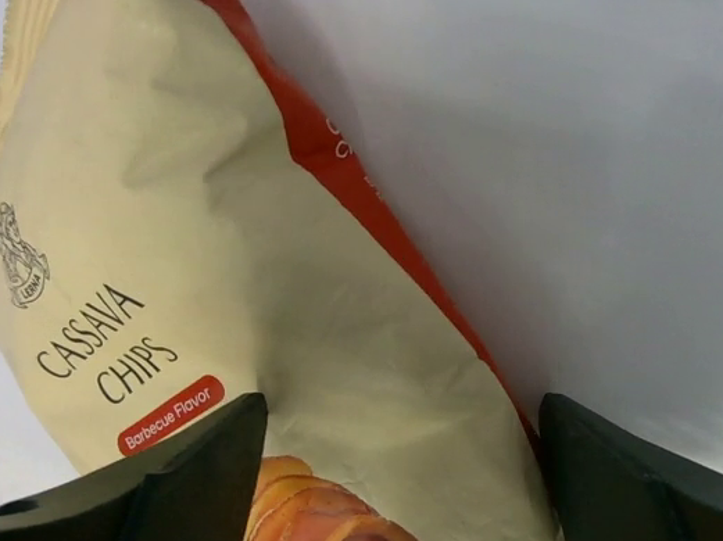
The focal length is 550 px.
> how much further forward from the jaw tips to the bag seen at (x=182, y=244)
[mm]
21 mm
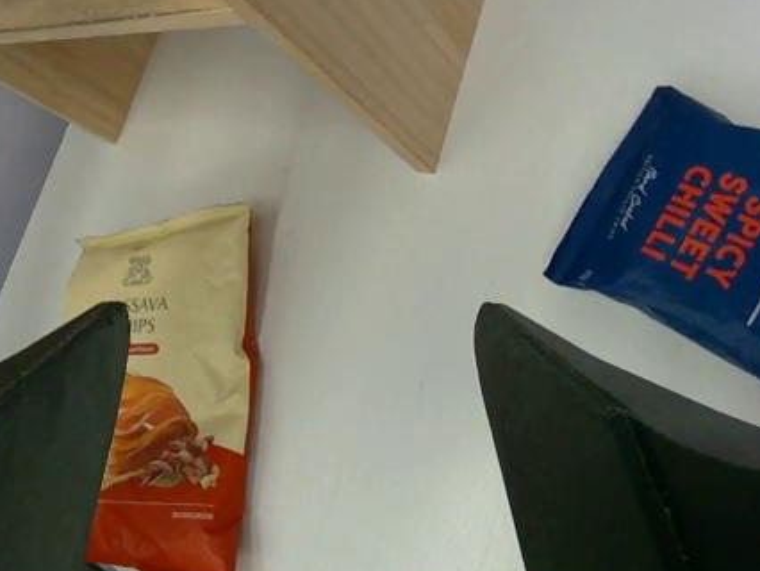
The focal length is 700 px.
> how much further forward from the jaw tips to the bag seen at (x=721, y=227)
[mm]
152 mm
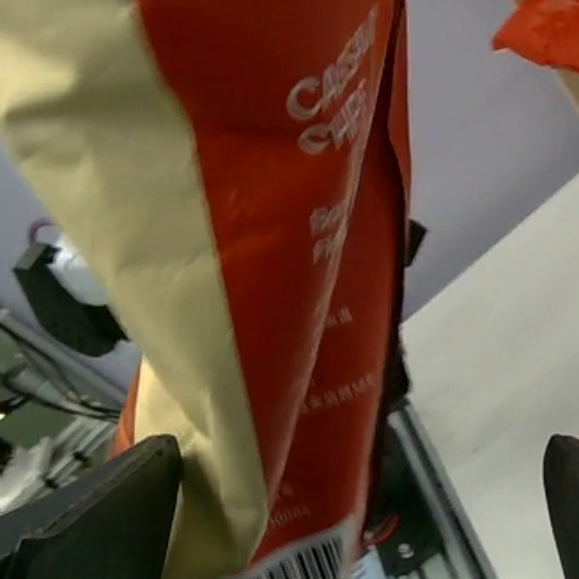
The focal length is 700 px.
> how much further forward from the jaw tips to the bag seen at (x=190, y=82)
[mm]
21 mm
